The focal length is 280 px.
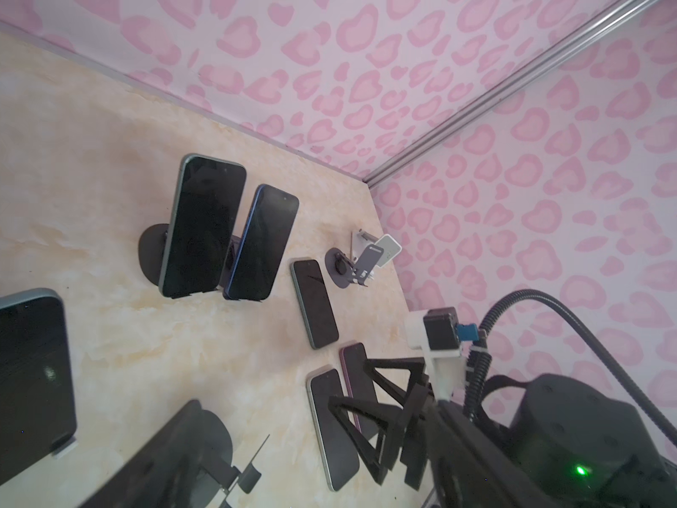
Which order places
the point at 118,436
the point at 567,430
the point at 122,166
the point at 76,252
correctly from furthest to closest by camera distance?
the point at 122,166
the point at 76,252
the point at 118,436
the point at 567,430

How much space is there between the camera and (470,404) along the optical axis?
0.848ft

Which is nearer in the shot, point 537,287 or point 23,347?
point 23,347

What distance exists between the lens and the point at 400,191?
889 millimetres

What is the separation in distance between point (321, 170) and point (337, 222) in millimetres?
133

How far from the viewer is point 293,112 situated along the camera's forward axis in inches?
22.67

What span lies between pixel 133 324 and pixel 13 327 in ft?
0.51

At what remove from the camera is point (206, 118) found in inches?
18.38

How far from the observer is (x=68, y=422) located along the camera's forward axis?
201 millimetres

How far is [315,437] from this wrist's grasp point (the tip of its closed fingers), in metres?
0.38

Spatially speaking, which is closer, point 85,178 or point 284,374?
point 85,178

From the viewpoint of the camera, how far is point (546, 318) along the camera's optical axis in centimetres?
68.4

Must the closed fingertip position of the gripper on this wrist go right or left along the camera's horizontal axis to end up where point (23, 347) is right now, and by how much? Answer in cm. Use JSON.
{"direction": "left", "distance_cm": 17.2}

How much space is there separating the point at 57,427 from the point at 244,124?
1.687ft

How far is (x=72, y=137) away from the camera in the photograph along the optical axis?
0.982 feet

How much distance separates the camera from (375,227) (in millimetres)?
820

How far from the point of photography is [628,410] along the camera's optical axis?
0.21m

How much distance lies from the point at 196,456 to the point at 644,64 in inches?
35.41

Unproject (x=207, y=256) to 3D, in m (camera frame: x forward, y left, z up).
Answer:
(0.309, 0.148, -0.003)

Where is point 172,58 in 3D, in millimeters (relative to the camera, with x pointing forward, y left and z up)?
(403, 247, 271)

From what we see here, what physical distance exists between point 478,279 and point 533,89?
0.43 metres

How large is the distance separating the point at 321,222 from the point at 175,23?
15.24 inches

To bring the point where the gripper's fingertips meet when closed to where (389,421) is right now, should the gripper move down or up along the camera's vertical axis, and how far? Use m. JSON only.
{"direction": "down", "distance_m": 0.086}

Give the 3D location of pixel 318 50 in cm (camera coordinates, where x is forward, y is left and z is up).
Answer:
(47.7, 3.5, 32.1)

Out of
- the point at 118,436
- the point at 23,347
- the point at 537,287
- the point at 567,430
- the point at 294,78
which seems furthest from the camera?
the point at 537,287

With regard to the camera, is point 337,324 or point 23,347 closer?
point 23,347

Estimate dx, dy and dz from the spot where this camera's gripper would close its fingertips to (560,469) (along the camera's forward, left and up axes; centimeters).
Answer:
(10.3, -15.2, -8.0)
